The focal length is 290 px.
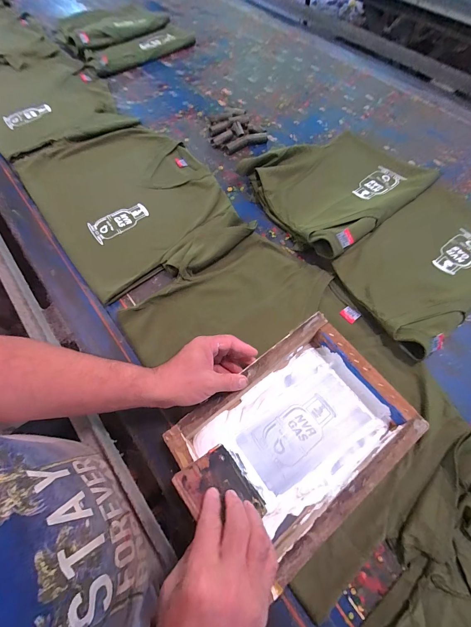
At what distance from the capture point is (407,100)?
0.825 meters

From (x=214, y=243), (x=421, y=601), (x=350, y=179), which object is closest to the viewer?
(x=421, y=601)

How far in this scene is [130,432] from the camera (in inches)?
17.74

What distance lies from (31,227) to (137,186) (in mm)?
257

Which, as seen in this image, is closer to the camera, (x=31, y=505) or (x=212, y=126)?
(x=31, y=505)

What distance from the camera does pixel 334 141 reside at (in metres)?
0.737

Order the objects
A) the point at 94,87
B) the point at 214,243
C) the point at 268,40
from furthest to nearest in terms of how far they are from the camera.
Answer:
the point at 268,40, the point at 94,87, the point at 214,243

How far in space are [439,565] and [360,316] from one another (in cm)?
34.8

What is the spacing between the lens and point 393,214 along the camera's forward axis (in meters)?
0.606

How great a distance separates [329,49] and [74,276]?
42.48 inches

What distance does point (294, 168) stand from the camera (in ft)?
2.170

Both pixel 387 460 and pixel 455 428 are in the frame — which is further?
pixel 455 428

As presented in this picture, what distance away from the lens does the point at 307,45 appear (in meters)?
0.960

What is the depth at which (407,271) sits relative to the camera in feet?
1.815

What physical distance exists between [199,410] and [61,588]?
21.9cm

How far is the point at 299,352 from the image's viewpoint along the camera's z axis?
0.493 m

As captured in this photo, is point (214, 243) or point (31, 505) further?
point (214, 243)

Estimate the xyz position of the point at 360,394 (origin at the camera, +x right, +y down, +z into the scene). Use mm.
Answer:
(197, 129, 458)

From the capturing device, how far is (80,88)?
88.7 cm

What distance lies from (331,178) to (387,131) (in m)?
0.260

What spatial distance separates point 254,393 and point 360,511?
208 mm

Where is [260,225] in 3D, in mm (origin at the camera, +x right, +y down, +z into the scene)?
(56, -192, 634)

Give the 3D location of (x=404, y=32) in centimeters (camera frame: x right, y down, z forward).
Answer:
(75.2, -125.1, 128.9)
